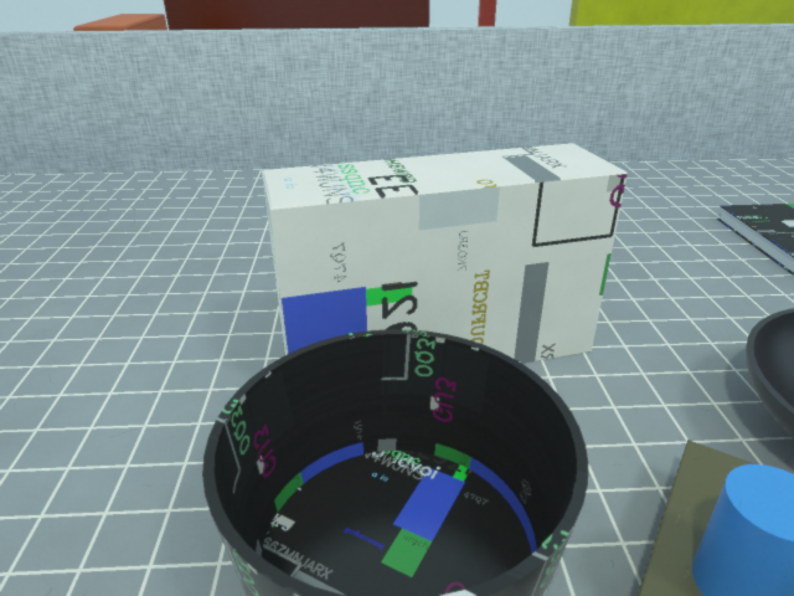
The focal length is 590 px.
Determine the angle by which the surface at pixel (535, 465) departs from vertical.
Approx. 6°
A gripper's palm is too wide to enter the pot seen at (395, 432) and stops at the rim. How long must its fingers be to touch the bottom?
Approx. 0.05 m
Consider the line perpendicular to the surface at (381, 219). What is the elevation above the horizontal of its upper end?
Approx. 0°
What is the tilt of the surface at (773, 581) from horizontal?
Approx. 90°
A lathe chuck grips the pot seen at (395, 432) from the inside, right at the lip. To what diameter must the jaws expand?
Approx. 0.10 m
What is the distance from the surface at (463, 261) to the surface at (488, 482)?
Approx. 0.08 m
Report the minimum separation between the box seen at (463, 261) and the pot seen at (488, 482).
Approx. 0.03 m
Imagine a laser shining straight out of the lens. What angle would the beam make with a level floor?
Approx. 31°
